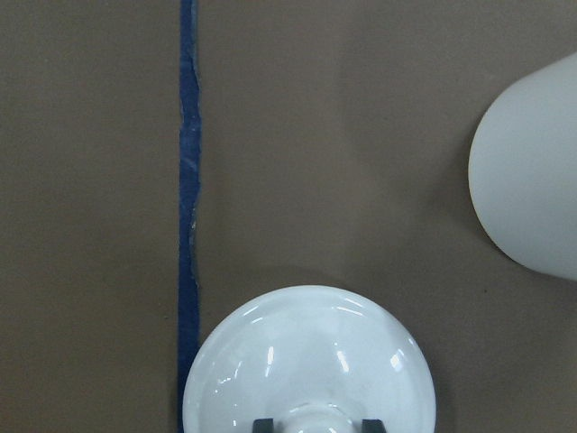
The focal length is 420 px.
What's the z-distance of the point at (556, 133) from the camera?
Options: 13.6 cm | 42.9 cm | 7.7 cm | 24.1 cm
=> 13.6 cm
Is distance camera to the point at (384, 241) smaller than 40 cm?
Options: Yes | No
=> Yes
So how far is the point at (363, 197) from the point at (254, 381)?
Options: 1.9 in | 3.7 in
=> 3.7 in
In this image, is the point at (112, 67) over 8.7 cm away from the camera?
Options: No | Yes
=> Yes
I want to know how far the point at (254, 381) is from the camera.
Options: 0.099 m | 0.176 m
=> 0.176 m
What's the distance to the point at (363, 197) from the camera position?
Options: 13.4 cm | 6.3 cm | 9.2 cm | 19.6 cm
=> 19.6 cm
